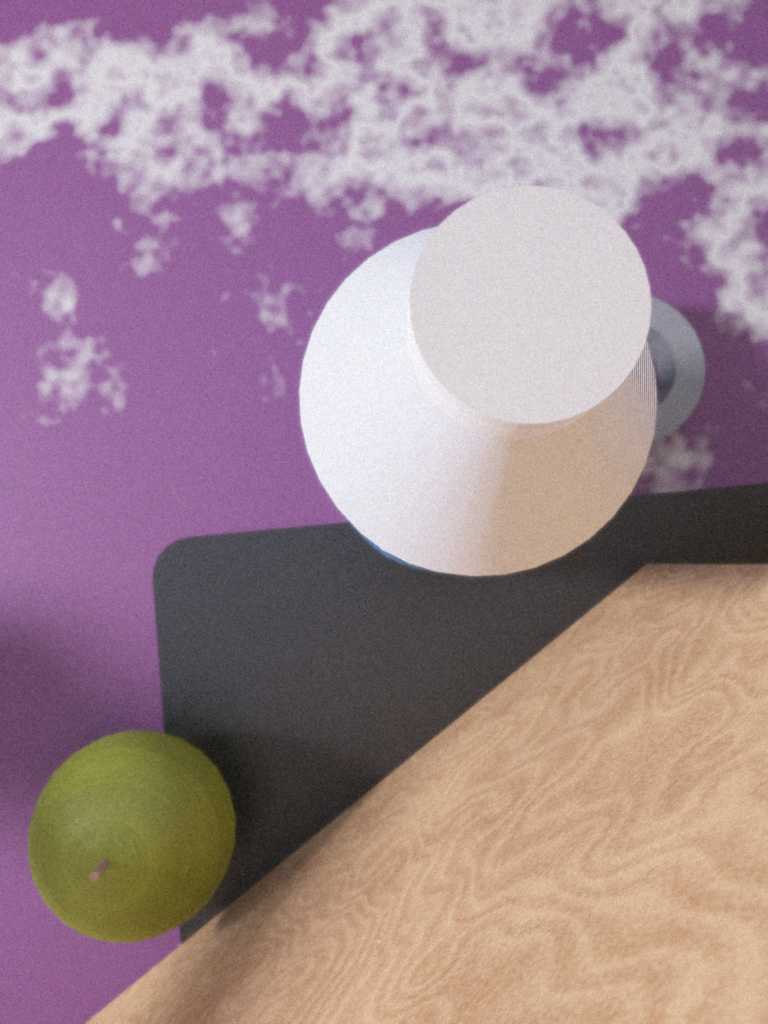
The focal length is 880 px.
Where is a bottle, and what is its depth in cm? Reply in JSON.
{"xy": [498, 363], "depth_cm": 10.9}
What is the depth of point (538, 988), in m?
0.119
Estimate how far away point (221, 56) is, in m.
0.321
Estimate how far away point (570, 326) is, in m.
0.109
